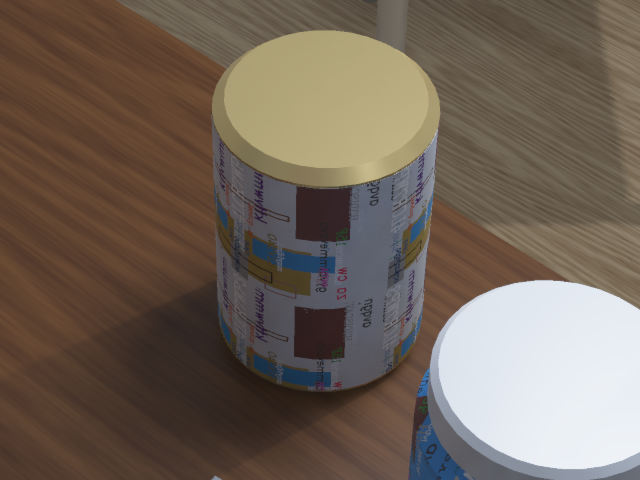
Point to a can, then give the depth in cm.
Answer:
[323, 207], 56.7 cm

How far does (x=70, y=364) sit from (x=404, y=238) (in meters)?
0.136

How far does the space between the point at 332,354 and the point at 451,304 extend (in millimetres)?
68

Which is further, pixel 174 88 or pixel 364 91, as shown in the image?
pixel 174 88

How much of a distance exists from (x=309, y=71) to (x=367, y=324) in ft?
0.291

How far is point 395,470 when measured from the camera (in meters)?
0.617

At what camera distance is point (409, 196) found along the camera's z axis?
1.903 ft

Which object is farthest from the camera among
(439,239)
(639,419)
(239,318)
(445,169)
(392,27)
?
(445,169)

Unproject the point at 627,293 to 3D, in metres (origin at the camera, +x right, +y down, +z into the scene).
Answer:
(0.307, 0.054, 1.809)

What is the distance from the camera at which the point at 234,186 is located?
58.0 cm

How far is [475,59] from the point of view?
2.049 m

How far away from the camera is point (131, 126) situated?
0.732 m

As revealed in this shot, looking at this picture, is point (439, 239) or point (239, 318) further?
point (439, 239)

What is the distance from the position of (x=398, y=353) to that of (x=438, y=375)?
18.8 centimetres

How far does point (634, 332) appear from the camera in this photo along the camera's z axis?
1.513 ft

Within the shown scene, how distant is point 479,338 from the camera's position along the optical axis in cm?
45.9

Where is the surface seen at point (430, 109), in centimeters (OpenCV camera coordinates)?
(3.5, -4.2, 58.1)

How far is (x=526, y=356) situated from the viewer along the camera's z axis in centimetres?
45.5
